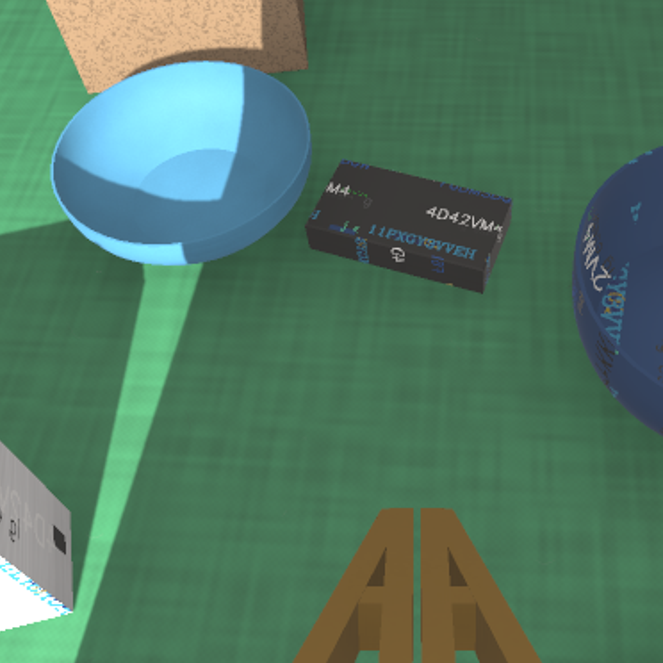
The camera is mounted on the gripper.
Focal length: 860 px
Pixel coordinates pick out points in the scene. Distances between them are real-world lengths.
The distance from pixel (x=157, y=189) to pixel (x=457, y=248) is 150 millimeters.
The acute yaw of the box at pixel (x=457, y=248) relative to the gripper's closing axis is 20°.
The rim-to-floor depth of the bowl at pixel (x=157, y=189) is 32 millimeters.
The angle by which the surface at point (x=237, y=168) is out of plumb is 90°.
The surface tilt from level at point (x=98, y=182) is 39°.
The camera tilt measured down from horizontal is 55°.
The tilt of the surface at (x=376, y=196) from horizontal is 0°.
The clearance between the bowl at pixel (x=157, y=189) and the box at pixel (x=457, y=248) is 8 millimeters.
